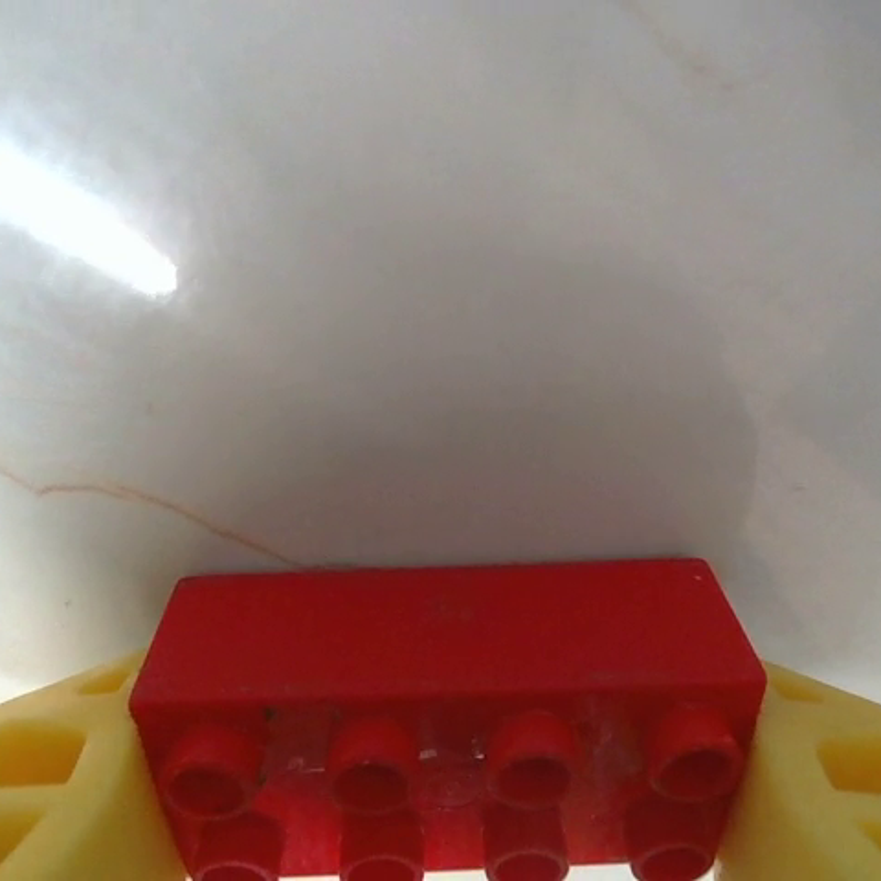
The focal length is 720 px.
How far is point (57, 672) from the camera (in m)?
0.096
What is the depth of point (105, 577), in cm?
8.9
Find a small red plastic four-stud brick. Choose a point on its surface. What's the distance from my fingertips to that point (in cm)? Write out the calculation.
Where the fingertips would meet: pixel (449, 698), depth: about 9.4 cm
Small red plastic four-stud brick: pixel (522, 724), depth: about 7.1 cm
Forward = object depth - fingertip depth = 7.1 - 9.4 = -2.3 cm
Right of the fingertips: about 0.7 cm
Down from the fingertips: about -0.6 cm
Total distance = sqrt(forward^2 + right^2 + down^2) = sqrt((-2.3)^2 + 0.7^2 + (-0.6)^2) = 2.5 cm
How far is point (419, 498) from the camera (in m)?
0.084
